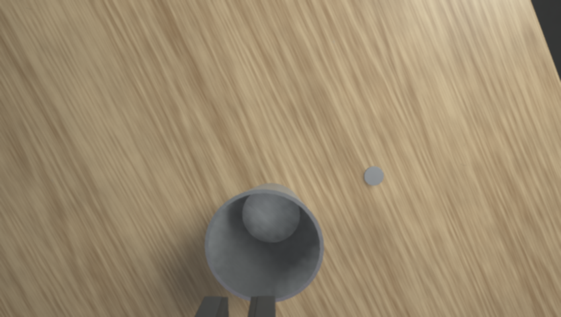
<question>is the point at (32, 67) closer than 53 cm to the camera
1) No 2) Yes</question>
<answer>2</answer>
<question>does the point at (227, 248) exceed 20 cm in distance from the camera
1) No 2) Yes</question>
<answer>2</answer>
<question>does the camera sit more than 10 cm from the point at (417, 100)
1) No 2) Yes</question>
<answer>2</answer>
